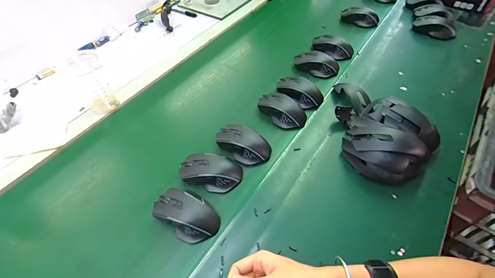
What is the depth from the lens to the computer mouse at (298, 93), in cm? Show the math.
Edges: (280, 78), (320, 105)
Actual size parallel to the image plane ≈ 11.4 cm
Apparent size = √((320 - 280)² + (105 - 78)²) = 48 px
Focal length ≈ 270 px
Depth = focal length · actual size / apparent size = 270 · 11.4 / 48 = 64.1 cm
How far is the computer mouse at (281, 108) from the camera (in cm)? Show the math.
Edges: (265, 95), (301, 127)
Actual size parallel to the image plane ≈ 11.0 cm
Apparent size = √((301 - 265)² + (127 - 95)²) = 48 px
Depth = focal length · actual size / apparent size = 270 · 11.0 / 48 = 61.9 cm
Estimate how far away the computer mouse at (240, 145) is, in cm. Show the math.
Edges: (223, 127), (265, 162)
Actual size parallel to the image plane ≈ 11.1 cm
Apparent size = √((265 - 223)² + (162 - 127)²) = 55 px
Depth = focal length · actual size / apparent size = 270 · 11.1 / 55 = 54.5 cm
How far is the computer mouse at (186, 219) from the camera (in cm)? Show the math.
Edges: (162, 193), (211, 236)
Actual size parallel to the image plane ≈ 11.1 cm
Apparent size = √((211 - 162)² + (236 - 193)²) = 65 px
Depth = focal length · actual size / apparent size = 270 · 11.1 / 65 = 46.1 cm
